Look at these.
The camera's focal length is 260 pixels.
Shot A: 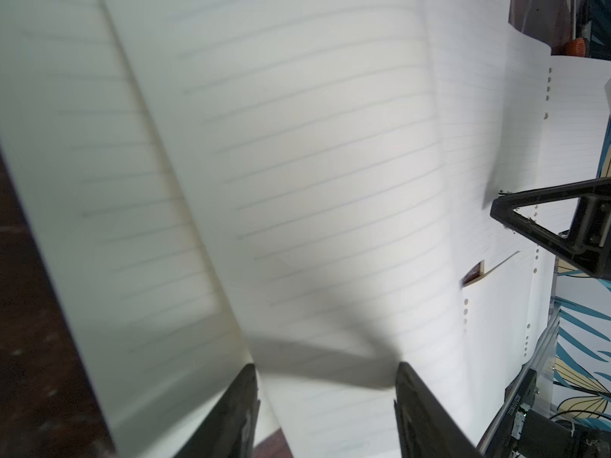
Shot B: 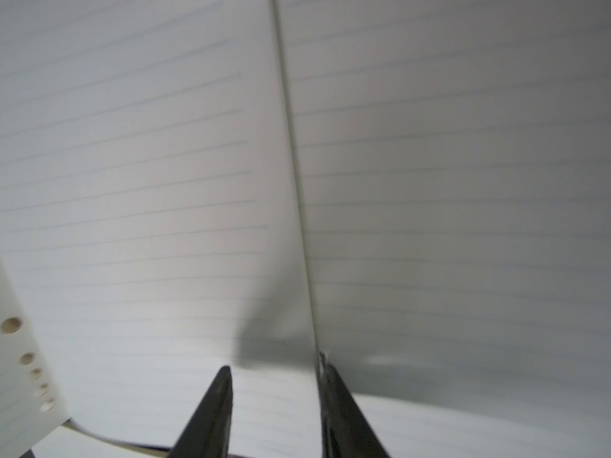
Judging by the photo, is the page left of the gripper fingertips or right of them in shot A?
left
